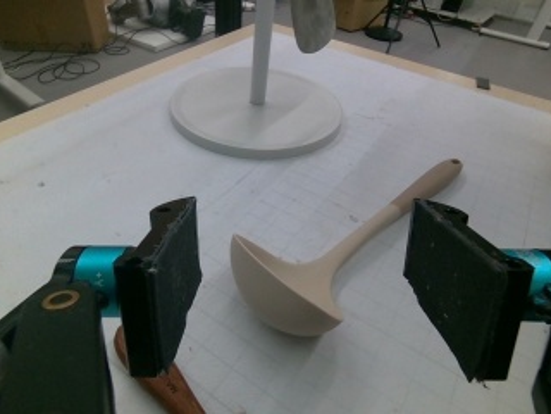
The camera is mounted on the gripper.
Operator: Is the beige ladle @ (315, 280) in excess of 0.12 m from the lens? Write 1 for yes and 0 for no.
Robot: 1
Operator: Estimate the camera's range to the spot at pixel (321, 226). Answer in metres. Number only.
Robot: 0.323
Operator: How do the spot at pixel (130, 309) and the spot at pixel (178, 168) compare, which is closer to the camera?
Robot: spot at pixel (130, 309)
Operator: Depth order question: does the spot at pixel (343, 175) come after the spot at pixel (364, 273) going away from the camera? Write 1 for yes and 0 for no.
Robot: 1
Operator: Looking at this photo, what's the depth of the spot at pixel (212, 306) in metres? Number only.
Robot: 0.256
